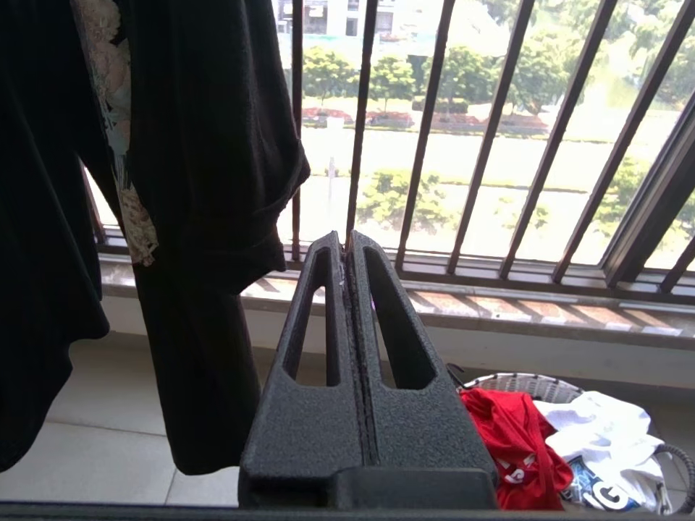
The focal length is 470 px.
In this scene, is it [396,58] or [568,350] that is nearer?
[396,58]

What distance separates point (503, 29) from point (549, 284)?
1.928 ft

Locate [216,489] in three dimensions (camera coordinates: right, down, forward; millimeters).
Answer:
(-297, 515, 1029)

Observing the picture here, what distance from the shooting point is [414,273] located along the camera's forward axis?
1149 mm

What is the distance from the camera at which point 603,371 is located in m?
1.242

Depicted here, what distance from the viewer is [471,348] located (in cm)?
119.9

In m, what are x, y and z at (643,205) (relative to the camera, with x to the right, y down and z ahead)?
(0.628, -0.117, 1.073)

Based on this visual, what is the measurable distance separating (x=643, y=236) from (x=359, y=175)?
641 millimetres

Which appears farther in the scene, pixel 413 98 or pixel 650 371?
pixel 650 371

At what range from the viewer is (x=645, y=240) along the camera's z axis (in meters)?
1.106

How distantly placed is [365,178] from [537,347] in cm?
59.0

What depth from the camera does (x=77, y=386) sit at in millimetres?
1170

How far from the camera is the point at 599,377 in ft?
4.128

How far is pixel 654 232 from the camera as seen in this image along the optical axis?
1093 mm

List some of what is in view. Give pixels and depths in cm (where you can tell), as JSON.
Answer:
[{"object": "garment", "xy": [515, 449], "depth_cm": 72.2}, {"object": "white T-shirt", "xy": [608, 434], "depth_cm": 83.8}, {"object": "laundry basket", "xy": [515, 386]}]

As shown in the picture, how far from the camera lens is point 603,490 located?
30.46 inches

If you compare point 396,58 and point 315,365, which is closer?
point 396,58

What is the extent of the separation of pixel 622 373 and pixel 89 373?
1.371m
